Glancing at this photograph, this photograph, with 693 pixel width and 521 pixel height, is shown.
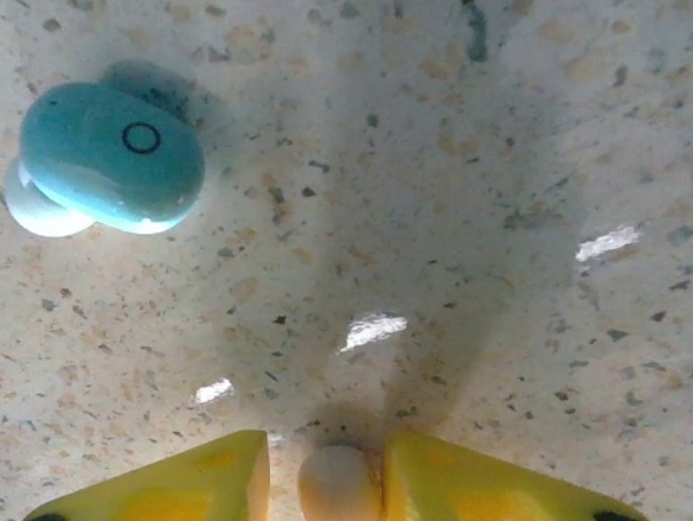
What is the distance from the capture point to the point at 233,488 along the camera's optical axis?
0.07m

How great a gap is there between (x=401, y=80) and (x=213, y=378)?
0.06 meters

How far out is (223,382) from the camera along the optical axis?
9.2 centimetres

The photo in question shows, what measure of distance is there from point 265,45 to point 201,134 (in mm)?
14

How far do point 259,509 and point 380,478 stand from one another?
2.4 cm

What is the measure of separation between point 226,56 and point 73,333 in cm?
5.5

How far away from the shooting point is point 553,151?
0.07m

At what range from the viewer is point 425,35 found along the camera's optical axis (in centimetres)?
6.1

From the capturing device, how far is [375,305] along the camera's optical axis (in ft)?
0.27

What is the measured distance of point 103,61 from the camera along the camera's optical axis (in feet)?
0.22

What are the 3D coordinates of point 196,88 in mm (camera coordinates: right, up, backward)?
(-19, 21, -67)

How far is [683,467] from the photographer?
3.60 inches

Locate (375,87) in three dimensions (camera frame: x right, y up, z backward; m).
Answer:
(0.003, 0.021, -0.065)

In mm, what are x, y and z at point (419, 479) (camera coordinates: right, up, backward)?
(10, -29, -72)

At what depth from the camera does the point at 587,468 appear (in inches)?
3.69

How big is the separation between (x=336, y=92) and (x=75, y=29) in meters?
0.03

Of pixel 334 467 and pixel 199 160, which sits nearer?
pixel 199 160

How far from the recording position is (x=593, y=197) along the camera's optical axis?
69mm

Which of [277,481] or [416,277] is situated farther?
[277,481]

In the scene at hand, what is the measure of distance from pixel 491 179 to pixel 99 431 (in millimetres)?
84
